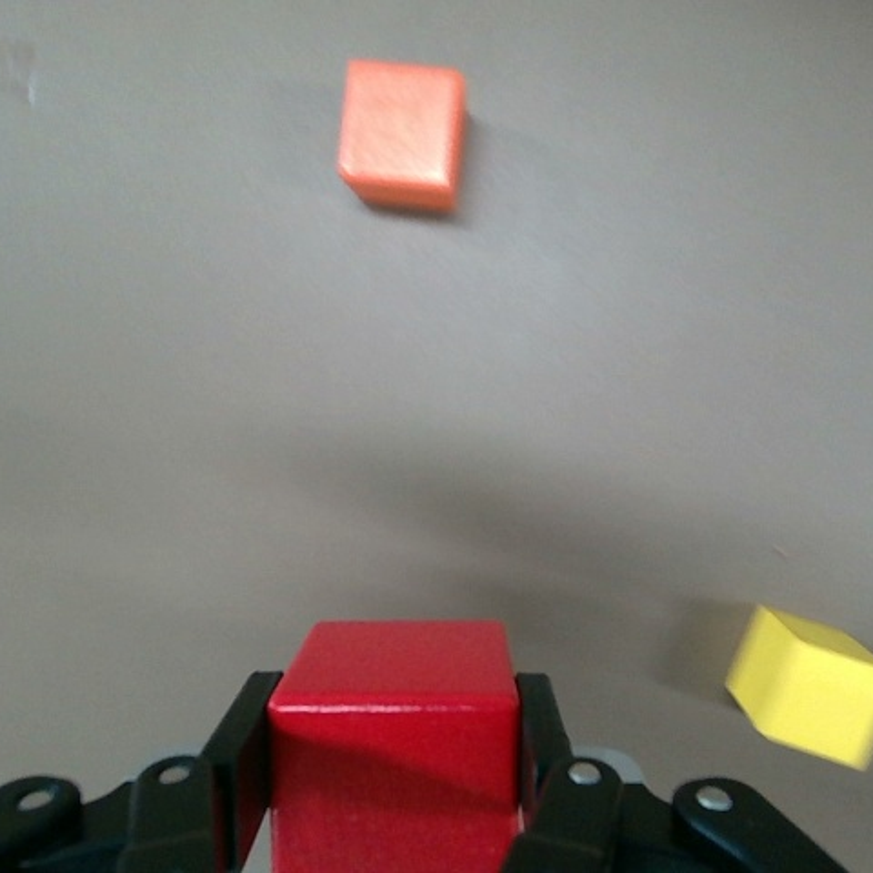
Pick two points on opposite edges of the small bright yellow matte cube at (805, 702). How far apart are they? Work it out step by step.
Real span ~ 6.3 cm
Edge pixels: (788, 744), (836, 630)
Apparent span = sqrt((836 - 788)**2 + (744 - 630)**2) = 124 px
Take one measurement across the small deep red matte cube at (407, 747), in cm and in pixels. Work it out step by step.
Real span ~ 4.7 cm
Edge pixels: (271, 747), (517, 747)
Apparent span = 517 - 271 = 246 px
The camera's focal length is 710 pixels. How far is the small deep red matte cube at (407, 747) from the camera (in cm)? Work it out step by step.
Depth = focal length * real span / apparent span = 710 * 4.7 / 246 = 13.6 cm
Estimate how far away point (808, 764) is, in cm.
38.0
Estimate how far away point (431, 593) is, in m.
0.38
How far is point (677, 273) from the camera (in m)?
0.35
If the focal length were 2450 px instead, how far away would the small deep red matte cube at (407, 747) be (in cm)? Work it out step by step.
Depth = focal length * real span / apparent span = 2450 * 4.7 / 246 = 46.8 cm
